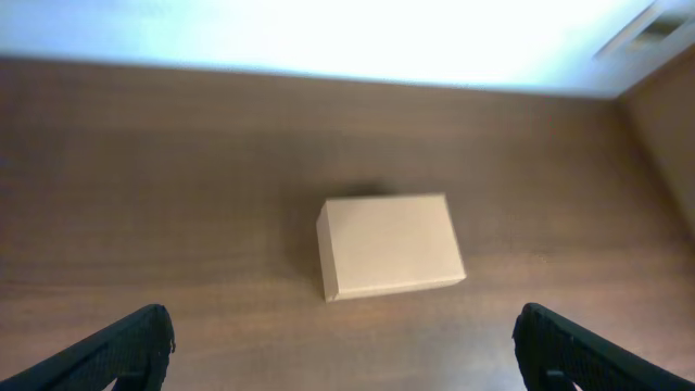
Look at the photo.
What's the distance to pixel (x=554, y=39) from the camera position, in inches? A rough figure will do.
roughly 29 in
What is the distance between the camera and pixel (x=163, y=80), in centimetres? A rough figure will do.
roughly 65 cm
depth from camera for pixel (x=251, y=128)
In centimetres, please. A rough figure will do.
roughly 66 cm
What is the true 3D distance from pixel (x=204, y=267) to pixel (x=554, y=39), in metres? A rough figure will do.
roughly 0.82 m
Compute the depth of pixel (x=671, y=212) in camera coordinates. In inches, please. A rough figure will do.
roughly 33 in
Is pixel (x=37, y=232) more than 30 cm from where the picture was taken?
yes
